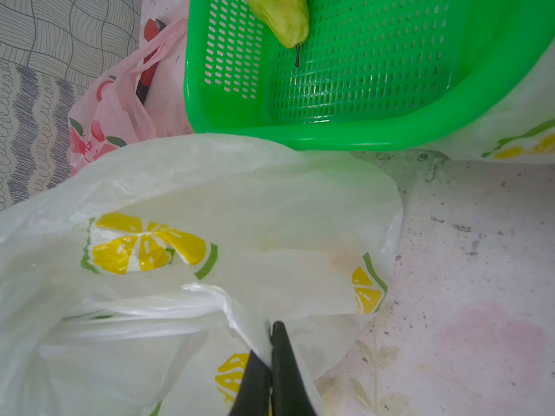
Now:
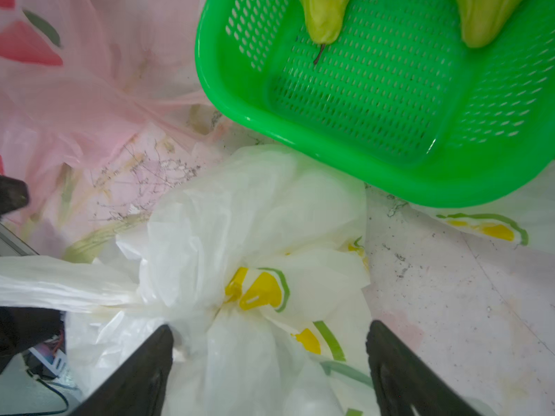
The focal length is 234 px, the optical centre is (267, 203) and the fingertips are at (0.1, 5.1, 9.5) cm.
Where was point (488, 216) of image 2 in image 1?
[549, 125]
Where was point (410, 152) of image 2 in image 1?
[426, 96]
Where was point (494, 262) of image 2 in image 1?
out of view
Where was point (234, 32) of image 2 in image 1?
[214, 80]
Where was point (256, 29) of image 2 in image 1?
[237, 67]
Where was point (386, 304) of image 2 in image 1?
[464, 297]
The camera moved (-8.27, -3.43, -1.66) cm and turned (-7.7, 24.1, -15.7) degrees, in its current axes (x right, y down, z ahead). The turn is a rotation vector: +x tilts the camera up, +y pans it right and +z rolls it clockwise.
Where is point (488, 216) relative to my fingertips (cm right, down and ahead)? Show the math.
Match in image 1: (549, 125)
Lens distortion: small
Corrected for the turn = (549, 125) rotated by (7.7, -24.1, 15.7) degrees = (397, 166)
Shift in x = 397 − 488 = -91 px
Pixels from centre = 397 − 267 = 130 px
Depth = (focal length × move right − pixels from centre × move ahead) / shift = (234 × (-8.27) − 130 × (-1.66)) / (-91) = (-1935.18 − (-215.8)) / (-91) = -1719.38 / (-91) = 18.9 cm
Right of the camera ≈ 18.0 cm
Down from the camera ≈ 1.0 cm
From the fingertips = (right, down, depth) − fingertips = (18.0, 1.0, 18.9) − (0.1, 5.1, 9.5) = (17.9, -4.1, 9.4) cm
Between the fingers? no
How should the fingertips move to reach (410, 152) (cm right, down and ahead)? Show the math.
Match in image 1: (426, 96)
Lens distortion: small
Corrected for the turn = (426, 96) rotated by (7.7, -24.1, 15.7) degrees = (337, 110)
Shift in x = 337 − 410 = -73 px
Pixels from centre = 337 − 267 = 70 px
Depth = (focal length × move right − pixels from centre × move ahead) / shift = (234 × (-8.27) − 70 × (-1.66)) / (-73) = (-1935.18 − (-116.2)) / (-73) = -1818.98 / (-73) = 24.9 cm
Right of the camera ≈ 15.3 cm
Down from the camera ≈ -5.1 cm
From the fingertips = (right, down, depth) − fingertips = (15.3, -5.1, 24.9) − (0.1, 5.1, 9.5) = (15.2, -10.2, 15.4) cm
Between the fingers? no
